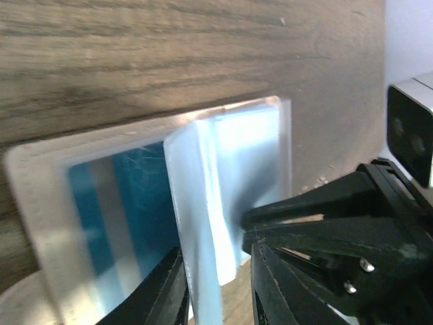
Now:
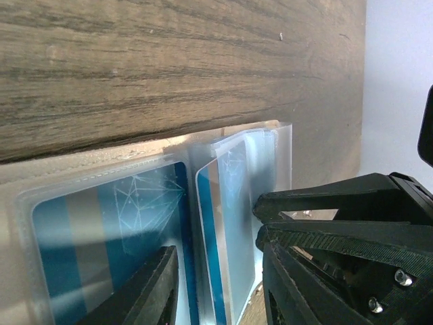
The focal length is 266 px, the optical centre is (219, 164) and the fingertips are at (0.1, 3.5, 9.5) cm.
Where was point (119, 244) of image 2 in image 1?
[132, 200]
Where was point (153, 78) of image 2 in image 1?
[164, 68]
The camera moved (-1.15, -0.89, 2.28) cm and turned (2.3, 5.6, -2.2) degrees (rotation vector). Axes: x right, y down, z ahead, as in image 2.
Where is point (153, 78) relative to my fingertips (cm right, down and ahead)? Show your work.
Same point in image 1: (164, 68)
Lens distortion: small, but the parallax is too slight for a reliable depth
Depth ~ 9.7 cm
Right of the camera = (x - centre x) * depth / focal length = (153 - 219) * 9.7 / 266 = -2.4 cm
Down from the camera = (y - centre y) * depth / focal length = (78 - 164) * 9.7 / 266 = -3.1 cm
Offset = (right, down, depth) - fingertips = (-2.4, -3.1, 9.7) - (0.1, 3.5, 9.5) = (-2.5, -6.6, 0.2) cm
Is that point where the fingertips would close? no
